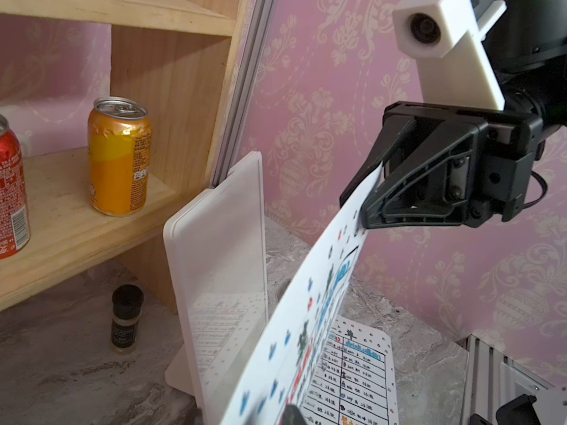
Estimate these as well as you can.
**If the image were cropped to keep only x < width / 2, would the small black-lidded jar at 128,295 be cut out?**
No

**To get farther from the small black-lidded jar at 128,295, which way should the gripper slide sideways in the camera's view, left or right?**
Right

